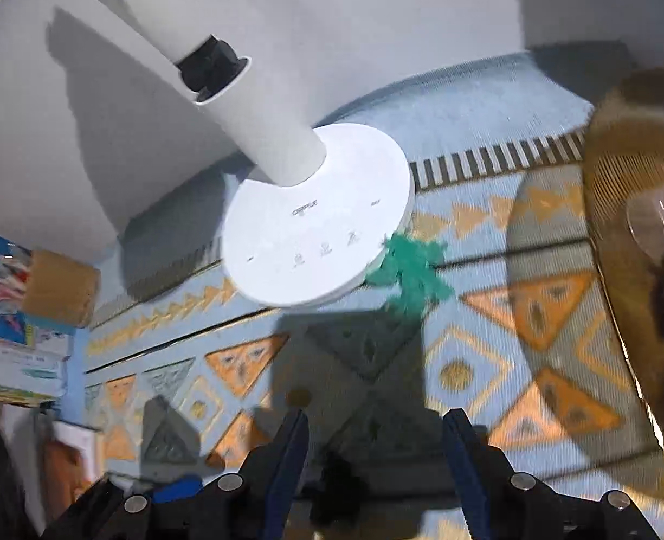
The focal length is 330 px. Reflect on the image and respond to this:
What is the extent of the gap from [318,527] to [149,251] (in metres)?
0.345

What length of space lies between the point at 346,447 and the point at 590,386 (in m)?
0.144

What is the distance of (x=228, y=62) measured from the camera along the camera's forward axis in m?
0.168

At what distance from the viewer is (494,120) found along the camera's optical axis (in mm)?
220

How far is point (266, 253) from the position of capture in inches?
9.43

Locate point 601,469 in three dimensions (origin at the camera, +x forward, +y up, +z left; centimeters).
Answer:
(10.5, -9.6, -13.7)

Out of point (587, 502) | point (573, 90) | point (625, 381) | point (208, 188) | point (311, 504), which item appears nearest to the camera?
point (587, 502)

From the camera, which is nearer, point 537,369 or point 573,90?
point 537,369

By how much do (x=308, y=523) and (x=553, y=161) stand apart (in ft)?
0.955

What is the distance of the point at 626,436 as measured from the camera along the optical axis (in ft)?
0.347

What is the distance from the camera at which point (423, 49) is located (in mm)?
223

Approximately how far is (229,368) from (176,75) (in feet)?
0.818

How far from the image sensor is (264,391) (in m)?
0.216

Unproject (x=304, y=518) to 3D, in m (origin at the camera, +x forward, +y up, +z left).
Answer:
(0.167, -0.152, 0.022)

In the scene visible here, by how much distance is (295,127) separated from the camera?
0.222 metres

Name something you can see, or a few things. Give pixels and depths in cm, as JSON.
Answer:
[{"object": "woven basket", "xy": [618, 208], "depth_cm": 13.8}]

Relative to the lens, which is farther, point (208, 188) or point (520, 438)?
point (208, 188)

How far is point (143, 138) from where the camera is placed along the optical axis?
0.282m
